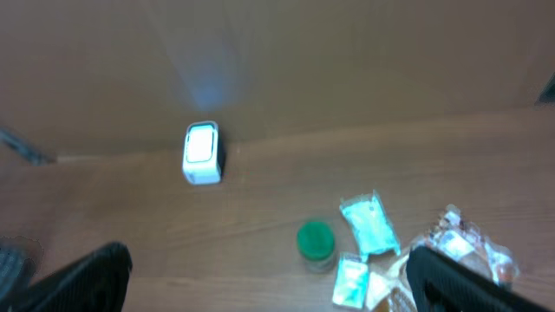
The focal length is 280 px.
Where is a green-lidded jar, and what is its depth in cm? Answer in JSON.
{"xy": [315, 235], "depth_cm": 49.0}
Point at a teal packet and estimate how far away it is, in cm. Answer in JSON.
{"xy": [362, 212], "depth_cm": 56.3}
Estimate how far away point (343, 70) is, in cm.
61.2
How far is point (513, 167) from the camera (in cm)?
57.4
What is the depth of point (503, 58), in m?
0.566
